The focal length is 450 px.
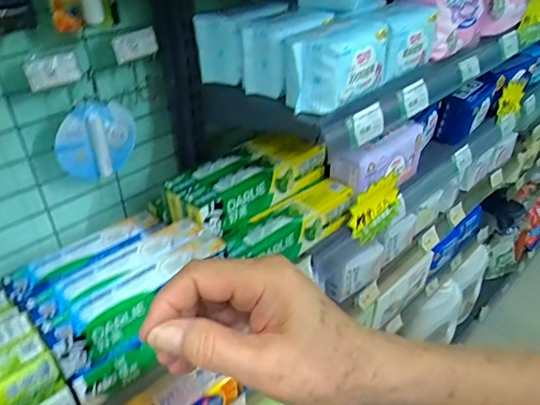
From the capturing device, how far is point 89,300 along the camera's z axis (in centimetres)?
44.6

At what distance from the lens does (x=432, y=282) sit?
1161 millimetres

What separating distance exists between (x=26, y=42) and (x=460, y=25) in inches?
23.58

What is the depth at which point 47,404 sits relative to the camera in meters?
0.411

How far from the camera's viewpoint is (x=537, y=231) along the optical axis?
1.891 meters

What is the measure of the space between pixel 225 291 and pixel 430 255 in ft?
2.991

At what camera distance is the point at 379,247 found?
82.4 centimetres

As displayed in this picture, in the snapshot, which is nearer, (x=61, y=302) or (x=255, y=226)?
(x=61, y=302)

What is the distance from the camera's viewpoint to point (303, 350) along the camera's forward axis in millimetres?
230

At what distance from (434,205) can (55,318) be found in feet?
2.582

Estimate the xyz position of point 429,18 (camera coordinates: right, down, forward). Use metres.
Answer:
(0.223, -0.257, 0.631)

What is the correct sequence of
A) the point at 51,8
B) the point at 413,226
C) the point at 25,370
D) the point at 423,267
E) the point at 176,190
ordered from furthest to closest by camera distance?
1. the point at 423,267
2. the point at 413,226
3. the point at 176,190
4. the point at 51,8
5. the point at 25,370

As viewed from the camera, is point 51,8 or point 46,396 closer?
point 46,396

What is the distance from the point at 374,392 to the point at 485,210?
118.3cm

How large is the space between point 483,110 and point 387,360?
2.515 feet

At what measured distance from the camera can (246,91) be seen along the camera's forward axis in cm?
59.8

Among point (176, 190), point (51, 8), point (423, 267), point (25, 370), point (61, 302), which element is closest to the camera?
point (25, 370)

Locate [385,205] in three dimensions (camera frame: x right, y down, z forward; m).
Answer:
(0.187, 0.005, 0.728)

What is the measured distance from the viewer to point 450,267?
4.015ft

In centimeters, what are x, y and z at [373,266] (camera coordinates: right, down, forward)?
(19.0, 11.8, 83.0)

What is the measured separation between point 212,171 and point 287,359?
0.403 m

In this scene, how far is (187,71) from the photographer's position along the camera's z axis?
2.121ft

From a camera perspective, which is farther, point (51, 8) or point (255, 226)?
point (255, 226)
